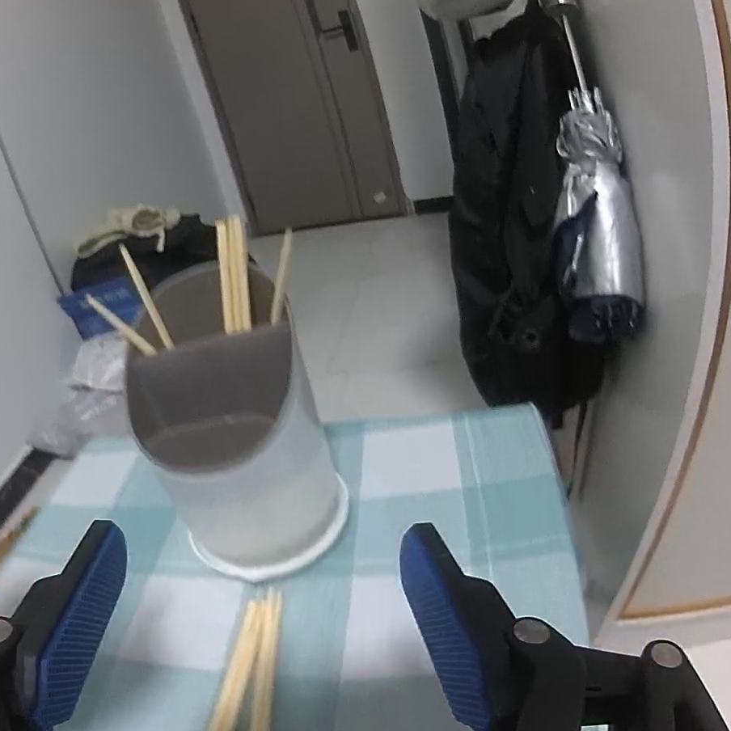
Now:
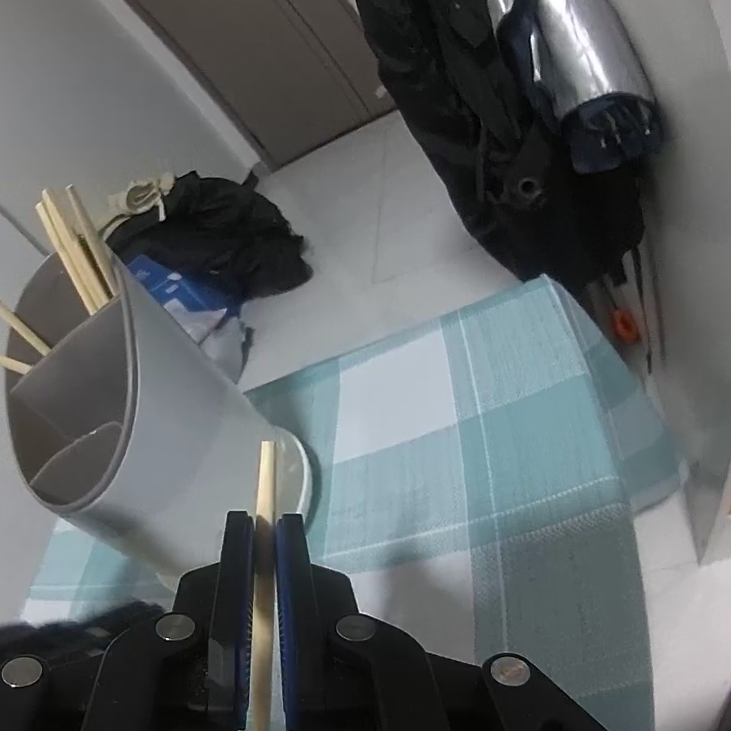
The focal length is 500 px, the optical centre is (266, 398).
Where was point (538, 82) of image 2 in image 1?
[573, 271]
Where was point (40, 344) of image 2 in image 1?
[165, 335]
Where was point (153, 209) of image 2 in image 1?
[153, 236]
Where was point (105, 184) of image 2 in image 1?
[110, 197]
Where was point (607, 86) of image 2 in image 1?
[618, 288]
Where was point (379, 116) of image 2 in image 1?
[370, 219]
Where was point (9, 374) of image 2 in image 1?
[131, 349]
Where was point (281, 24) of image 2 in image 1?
[316, 106]
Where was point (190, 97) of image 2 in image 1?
[207, 142]
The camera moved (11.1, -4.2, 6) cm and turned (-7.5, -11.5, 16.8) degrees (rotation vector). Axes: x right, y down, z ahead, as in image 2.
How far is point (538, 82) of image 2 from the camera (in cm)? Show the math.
Same point in image 1: (573, 271)
Lens distortion: too large to triangulate
Estimated depth ≈ 21.9 cm
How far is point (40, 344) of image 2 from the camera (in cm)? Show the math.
Same point in image 1: (165, 335)
Lens distortion: too large to triangulate
Estimated depth ≈ 26.4 cm
